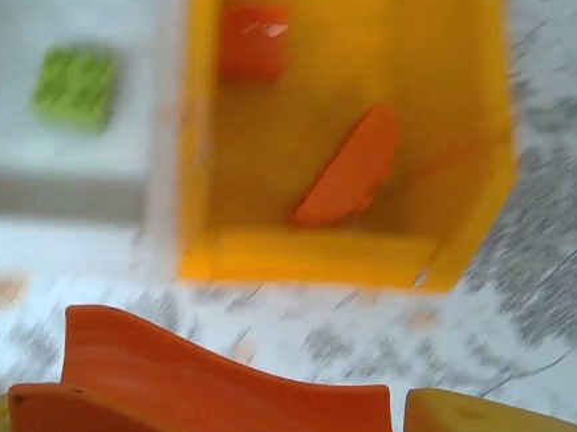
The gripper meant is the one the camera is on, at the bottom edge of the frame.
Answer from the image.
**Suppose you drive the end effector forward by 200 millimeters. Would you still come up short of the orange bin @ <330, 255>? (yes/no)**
no

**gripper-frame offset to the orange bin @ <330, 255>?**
0.041 meters to the right; 0.031 meters down; 0.114 meters forward

